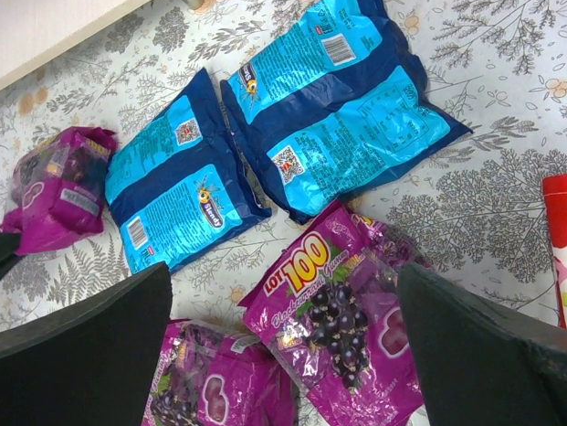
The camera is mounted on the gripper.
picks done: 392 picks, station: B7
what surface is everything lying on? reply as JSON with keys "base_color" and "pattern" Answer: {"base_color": "white", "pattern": "gray leaves and branches"}
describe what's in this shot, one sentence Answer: Two blue packets and three purple bags with dark berries or grapes printed on them lie on a leaf-patterned surface, with black gripper fingers in the foreground and part of a red item at the right edge.
Of the surface at (113, 226) and the surface at (270, 342), which has the smaller depth? Reply in plain English. Answer: The closer one is the surface at (270, 342).
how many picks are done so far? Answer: 392 picks
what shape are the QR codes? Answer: square
How much distance separates the camera from the purple bag located at (342, 324) (meters)? Reply in plain English. Answer: Around 0.296 m.
